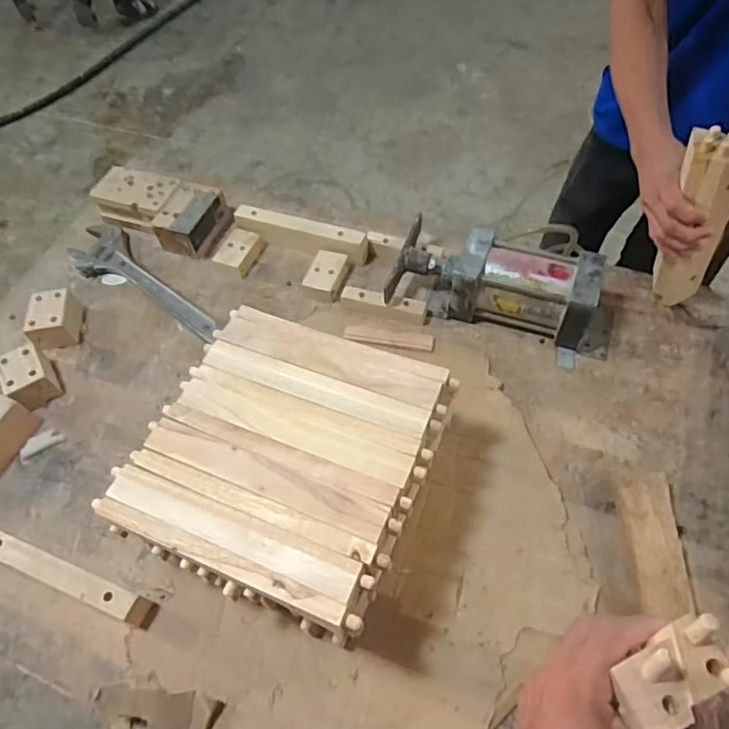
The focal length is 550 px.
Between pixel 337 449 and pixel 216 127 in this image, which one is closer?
pixel 337 449

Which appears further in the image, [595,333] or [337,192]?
[337,192]

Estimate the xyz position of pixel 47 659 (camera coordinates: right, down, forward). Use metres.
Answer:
(-0.340, 0.317, 0.592)

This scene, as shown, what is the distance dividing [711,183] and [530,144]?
1.846m

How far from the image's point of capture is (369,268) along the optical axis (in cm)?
86.5

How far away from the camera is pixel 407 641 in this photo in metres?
0.570

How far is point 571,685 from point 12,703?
145.0 cm

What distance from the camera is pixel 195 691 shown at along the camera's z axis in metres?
0.542

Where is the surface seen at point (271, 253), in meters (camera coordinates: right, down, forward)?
(-0.152, -0.182, 0.900)

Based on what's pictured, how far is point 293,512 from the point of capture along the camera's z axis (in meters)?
0.497

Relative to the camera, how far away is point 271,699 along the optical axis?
54.9 cm

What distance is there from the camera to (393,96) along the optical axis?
8.123 feet

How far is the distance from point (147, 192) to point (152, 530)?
0.618 metres

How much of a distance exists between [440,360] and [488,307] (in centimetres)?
9.9

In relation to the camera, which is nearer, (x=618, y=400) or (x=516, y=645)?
(x=516, y=645)

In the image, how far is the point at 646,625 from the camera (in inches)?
14.30

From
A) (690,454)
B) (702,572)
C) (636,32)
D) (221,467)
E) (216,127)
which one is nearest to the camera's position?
(221,467)

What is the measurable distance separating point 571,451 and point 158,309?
619mm

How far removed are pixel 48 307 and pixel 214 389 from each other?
1.298 feet

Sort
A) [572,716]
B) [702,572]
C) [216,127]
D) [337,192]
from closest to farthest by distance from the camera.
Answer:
[572,716], [702,572], [337,192], [216,127]

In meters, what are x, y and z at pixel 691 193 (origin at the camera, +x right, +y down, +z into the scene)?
(0.368, -0.192, 0.620)

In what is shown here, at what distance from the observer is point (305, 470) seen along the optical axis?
51.8 centimetres

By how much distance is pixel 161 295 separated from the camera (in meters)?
0.840
